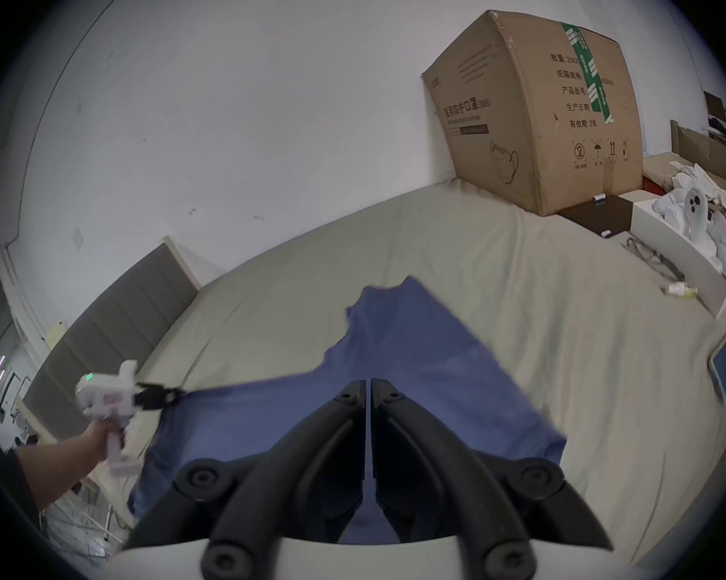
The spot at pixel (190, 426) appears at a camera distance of 31.4 cm.
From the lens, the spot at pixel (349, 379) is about 30.0 cm away.
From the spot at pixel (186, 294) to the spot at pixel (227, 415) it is 107.6 cm.
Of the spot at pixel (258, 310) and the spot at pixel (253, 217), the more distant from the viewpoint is the spot at pixel (253, 217).
